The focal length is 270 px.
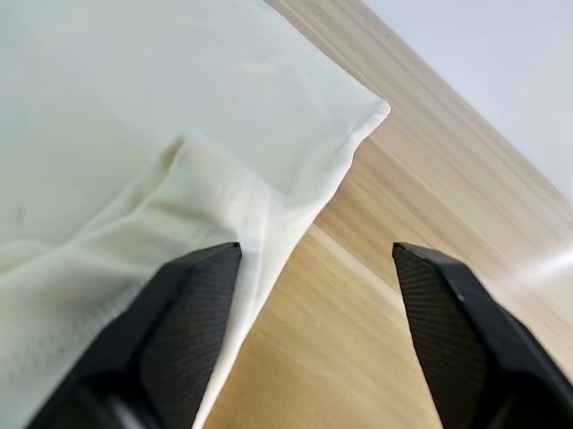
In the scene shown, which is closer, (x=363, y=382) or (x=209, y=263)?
(x=209, y=263)

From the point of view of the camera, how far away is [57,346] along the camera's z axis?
8.7cm

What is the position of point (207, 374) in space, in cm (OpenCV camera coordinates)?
(-2.4, 4.1, 7.7)

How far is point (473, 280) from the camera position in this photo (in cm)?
6.6

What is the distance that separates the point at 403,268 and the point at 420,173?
17.8 cm

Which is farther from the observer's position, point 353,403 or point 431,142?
point 431,142

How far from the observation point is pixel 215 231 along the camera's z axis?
0.10 meters

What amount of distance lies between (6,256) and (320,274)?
124mm

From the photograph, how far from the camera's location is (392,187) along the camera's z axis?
21.4 cm

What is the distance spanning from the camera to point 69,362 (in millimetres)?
86

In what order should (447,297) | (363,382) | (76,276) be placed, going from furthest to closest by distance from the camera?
(363,382), (76,276), (447,297)

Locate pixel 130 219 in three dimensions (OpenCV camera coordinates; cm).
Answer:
(-5.6, -0.3, 9.5)

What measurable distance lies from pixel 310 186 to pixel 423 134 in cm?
18.6

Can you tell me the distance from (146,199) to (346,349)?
0.362ft

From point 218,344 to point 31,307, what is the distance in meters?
0.06

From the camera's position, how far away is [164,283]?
0.209 ft

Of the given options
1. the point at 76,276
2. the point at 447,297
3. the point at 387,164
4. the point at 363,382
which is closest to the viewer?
the point at 447,297

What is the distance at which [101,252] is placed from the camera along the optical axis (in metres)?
0.09

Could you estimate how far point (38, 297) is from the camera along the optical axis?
0.284 ft

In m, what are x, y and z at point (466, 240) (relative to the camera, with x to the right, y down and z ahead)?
(0.146, 0.010, 0.229)

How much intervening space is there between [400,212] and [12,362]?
21.4 centimetres

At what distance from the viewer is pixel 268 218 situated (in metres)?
0.12
